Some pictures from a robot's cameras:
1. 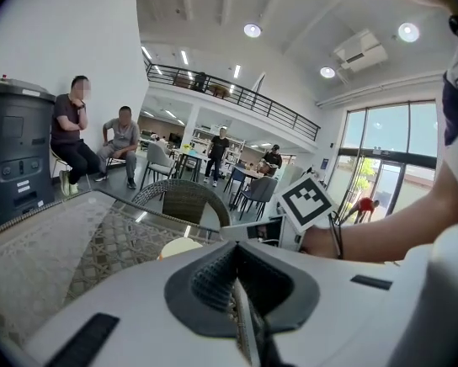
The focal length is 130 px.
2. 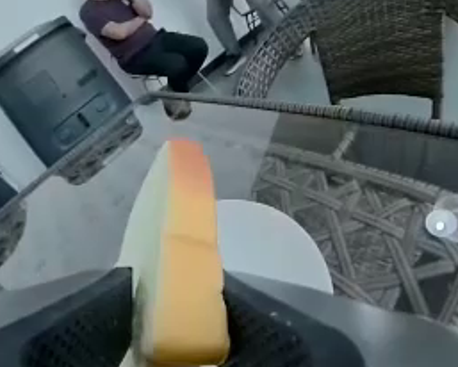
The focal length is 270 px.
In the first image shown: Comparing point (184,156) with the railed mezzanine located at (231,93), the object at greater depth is the railed mezzanine located at (231,93).
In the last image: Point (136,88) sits 1.81 meters from the camera.
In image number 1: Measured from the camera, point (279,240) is 0.16 meters away.
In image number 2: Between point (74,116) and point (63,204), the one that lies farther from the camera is point (74,116).
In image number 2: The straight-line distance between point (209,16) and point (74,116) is 1.47 meters.
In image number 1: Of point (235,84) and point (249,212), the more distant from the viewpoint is point (235,84).
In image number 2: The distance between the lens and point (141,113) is 0.48 meters.
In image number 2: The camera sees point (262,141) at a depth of 0.27 meters.
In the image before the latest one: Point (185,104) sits 4.53 meters from the camera.
